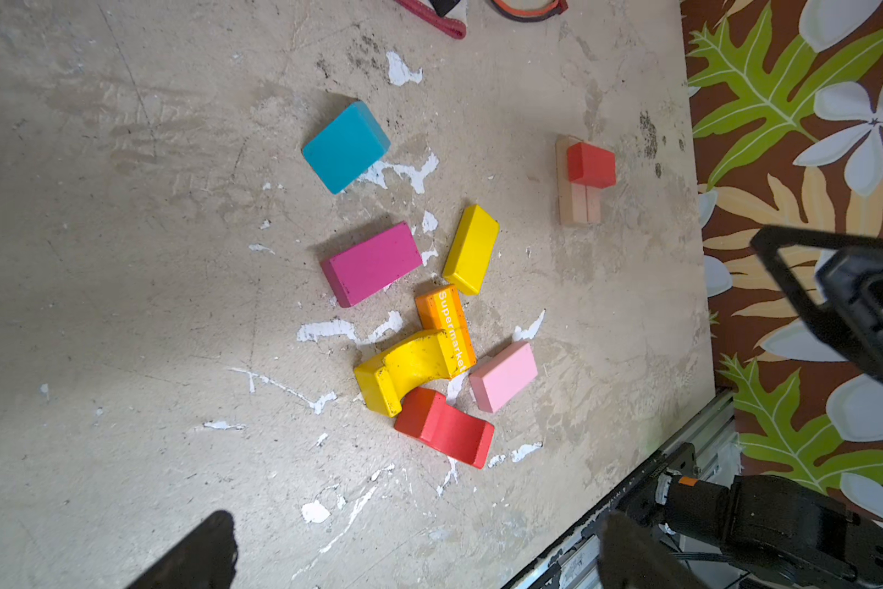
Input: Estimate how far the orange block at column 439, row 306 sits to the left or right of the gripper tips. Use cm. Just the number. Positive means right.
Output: +1.8
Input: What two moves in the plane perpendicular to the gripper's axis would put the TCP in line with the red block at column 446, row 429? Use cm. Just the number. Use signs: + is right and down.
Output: +2.2, +8.7
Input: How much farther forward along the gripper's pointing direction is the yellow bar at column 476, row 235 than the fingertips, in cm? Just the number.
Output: 21.6
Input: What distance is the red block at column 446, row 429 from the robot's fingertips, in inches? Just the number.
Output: 6.4
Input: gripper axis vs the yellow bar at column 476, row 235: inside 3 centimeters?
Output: Nope
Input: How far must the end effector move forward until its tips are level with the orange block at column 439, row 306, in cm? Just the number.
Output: 17.5
